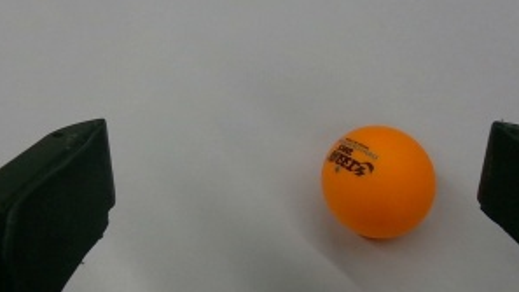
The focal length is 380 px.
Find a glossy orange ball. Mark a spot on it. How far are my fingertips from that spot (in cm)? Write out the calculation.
Where the fingertips would meet: pixel (293, 138), depth ~ 11.2 cm
Glossy orange ball: pixel (378, 182), depth ~ 12.0 cm
Forward = object depth - fingertip depth = 12.0 - 11.2 = 0.8 cm
Right of the fingertips ~ 2.8 cm
Down from the fingertips ~ 1.5 cm
Straight-line distance = sqrt(forward**2 + right**2 + down**2) = sqrt(0.8**2 + 2.8**2 + 1.5**2) = 3.3 cm
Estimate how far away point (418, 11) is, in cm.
21.1
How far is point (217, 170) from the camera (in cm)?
16.4
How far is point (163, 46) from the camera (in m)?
0.205
